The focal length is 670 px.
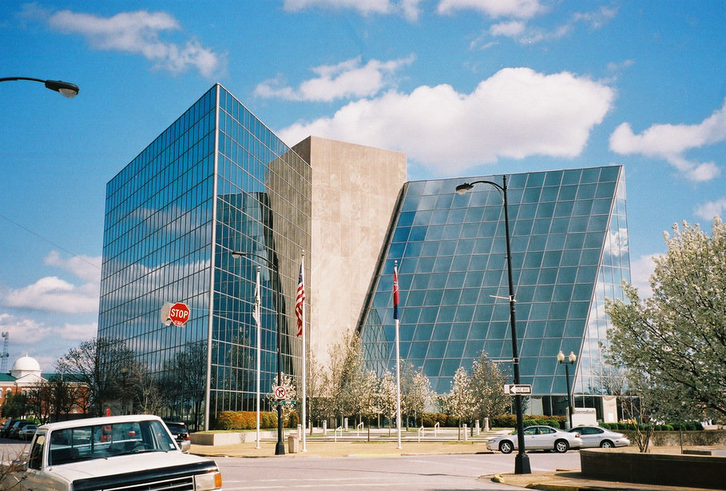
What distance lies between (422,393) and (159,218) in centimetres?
2838

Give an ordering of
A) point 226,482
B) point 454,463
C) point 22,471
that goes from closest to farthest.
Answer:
1. point 22,471
2. point 226,482
3. point 454,463

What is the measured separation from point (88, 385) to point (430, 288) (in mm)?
34829

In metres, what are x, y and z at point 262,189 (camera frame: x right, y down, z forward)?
(-8.66, -4.85, 57.34)

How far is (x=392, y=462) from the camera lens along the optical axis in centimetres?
2702

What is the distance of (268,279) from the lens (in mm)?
57656

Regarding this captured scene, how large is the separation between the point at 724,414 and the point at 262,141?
48.9m

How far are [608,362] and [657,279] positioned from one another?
295 cm

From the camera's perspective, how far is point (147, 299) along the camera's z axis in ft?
200

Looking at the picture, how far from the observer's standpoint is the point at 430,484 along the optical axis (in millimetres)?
18047

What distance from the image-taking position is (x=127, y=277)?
67.0 metres

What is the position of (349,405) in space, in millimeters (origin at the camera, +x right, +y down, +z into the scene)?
(-1041, 12216, 51062)

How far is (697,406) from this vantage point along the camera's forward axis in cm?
1480

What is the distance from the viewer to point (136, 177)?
6712 centimetres

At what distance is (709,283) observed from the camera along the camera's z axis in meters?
14.8

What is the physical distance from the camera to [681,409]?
14.8 m

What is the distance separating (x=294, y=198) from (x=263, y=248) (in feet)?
23.8

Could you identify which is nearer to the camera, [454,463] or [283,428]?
[454,463]

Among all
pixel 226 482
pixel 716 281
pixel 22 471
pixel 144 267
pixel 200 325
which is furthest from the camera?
pixel 144 267

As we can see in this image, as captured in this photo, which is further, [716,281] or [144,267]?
[144,267]

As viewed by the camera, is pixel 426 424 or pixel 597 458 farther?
pixel 426 424

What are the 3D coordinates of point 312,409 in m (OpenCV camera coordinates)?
(-4.10, 13.38, 54.28)

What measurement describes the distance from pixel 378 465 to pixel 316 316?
37.9 metres
